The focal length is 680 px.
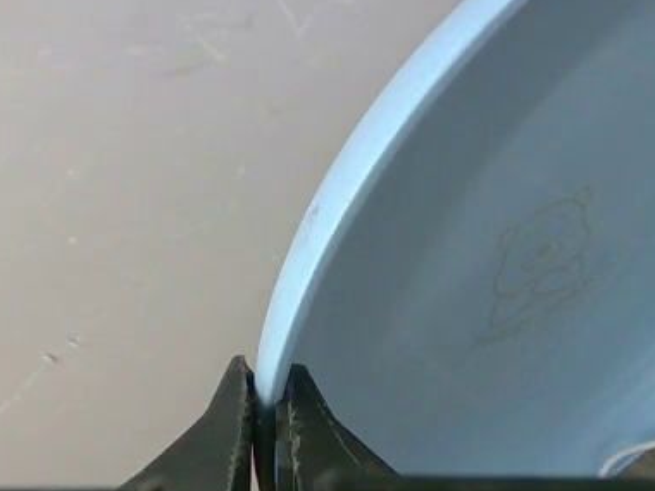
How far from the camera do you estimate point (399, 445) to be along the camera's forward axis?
0.570ft

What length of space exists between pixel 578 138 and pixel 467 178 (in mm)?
30

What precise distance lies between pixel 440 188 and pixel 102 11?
0.643ft

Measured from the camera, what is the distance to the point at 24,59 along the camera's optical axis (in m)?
0.27

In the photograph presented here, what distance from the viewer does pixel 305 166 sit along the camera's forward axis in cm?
34.6

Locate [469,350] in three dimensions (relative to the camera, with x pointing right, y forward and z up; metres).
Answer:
(0.036, 0.171, -0.027)

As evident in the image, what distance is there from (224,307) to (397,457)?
0.20 meters

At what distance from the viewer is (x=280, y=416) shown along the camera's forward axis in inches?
4.25

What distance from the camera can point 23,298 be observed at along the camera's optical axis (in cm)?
30.7

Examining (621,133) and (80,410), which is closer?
(621,133)

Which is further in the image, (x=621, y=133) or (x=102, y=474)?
(x=102, y=474)

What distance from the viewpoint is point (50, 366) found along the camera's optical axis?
329 millimetres

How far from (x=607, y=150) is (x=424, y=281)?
0.169 feet

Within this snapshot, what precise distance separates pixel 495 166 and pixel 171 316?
244 mm

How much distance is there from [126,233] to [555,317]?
0.677ft

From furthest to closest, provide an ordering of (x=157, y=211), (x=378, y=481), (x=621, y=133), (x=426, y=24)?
(x=426, y=24) → (x=157, y=211) → (x=621, y=133) → (x=378, y=481)

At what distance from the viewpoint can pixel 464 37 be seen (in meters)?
0.10

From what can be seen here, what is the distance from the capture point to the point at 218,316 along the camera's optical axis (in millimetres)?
362

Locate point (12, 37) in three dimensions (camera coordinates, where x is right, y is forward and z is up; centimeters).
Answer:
(-12.2, 26.0, 8.1)

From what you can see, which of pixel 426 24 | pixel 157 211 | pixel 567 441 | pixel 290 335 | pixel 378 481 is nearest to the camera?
pixel 378 481

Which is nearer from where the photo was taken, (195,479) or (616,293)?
(195,479)

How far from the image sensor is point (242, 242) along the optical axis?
34.9 cm

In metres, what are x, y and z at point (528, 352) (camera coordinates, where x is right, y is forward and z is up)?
(0.055, 0.187, -0.030)
